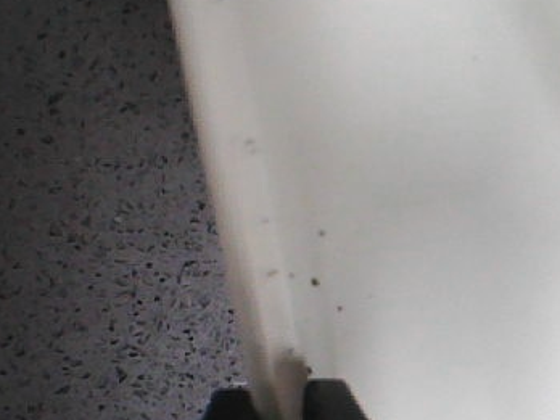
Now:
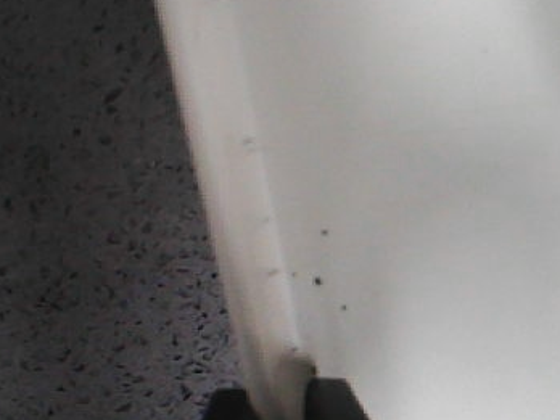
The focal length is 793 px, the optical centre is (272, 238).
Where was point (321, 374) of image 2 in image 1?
moved
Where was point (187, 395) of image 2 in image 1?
[122, 377]
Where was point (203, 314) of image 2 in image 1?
[138, 301]
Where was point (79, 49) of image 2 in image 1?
[24, 55]
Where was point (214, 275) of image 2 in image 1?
[150, 266]
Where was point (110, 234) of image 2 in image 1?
[51, 226]
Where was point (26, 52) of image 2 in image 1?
out of view
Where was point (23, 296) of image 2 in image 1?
out of view
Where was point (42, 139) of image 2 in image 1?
out of view
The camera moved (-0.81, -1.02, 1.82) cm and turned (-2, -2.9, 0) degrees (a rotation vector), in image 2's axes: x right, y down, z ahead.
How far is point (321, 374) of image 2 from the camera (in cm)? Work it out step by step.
Match in image 1: it moved, so can't triangulate
Depth by eye ≈ 13.7 cm
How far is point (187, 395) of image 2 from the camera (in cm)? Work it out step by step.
Match in image 1: (122, 377)
Lens distortion: small
With the camera's turn undone = (122, 377) rotated by (2, 2.9, 0) degrees = (164, 348)
Parallax in y = 348 − 395 = -47 px
Pixels from centre = 348 − 238 = 110 px
Depth = (focal length × move down − pixels from centre × move ahead) ÷ parallax = (793 × (-1.02) − 110 × 1.82) ÷ (-47) = (-808.86 − 200.2) ÷ (-47) = -1009.06 ÷ (-47) = 21.5 cm
